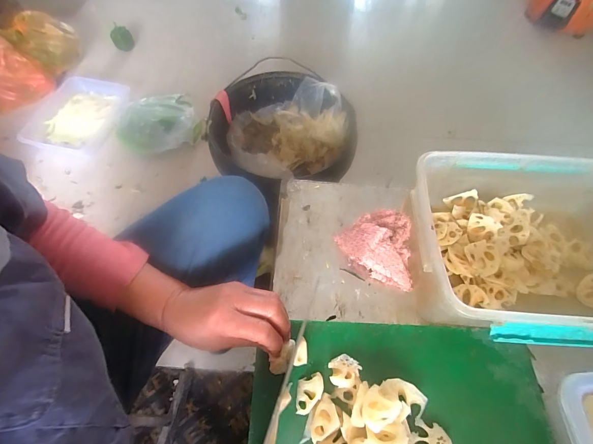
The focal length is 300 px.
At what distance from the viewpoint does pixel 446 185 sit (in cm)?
45.5

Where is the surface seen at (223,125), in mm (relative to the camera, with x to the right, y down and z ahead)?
(-164, -216, 678)

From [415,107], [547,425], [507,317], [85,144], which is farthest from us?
[415,107]

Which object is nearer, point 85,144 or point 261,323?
point 261,323

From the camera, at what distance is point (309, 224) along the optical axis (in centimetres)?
45.1

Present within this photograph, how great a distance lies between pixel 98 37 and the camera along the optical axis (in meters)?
1.286

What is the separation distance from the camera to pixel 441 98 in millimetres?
1793

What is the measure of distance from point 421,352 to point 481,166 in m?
0.255

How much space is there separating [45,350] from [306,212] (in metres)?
0.338

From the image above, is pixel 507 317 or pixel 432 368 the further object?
pixel 432 368

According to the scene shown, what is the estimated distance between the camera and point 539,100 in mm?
1692

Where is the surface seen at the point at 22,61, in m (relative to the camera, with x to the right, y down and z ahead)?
(-0.928, -0.544, 1.024)

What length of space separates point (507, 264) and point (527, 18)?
1652mm

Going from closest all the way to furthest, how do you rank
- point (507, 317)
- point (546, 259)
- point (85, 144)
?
point (507, 317), point (546, 259), point (85, 144)

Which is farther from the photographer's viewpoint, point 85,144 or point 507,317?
point 85,144

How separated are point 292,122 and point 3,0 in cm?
149.7

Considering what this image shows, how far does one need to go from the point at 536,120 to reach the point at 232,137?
1986 mm

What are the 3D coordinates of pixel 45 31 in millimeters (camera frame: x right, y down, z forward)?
(-867, -660, 1046)

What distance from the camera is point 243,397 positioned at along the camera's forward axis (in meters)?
0.695

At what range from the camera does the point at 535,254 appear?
410 millimetres

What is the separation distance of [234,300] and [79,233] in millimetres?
187

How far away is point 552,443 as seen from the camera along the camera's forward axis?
318 mm

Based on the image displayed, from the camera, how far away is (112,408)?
231mm
